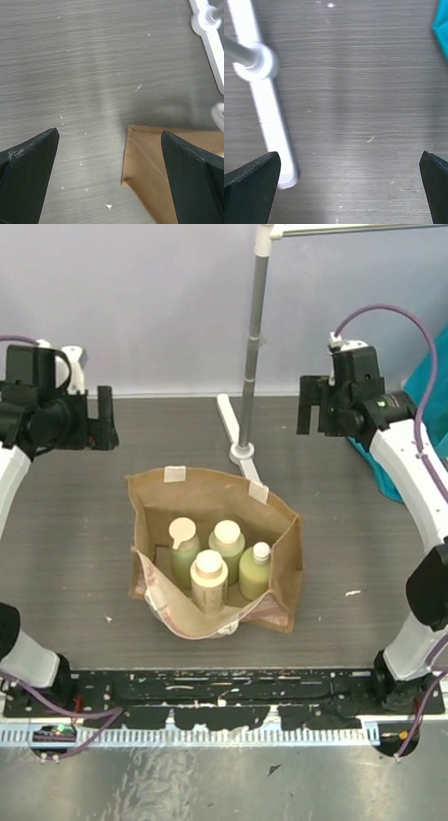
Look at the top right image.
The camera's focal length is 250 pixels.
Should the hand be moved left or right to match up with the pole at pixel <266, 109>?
left
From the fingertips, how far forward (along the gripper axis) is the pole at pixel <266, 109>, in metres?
0.168
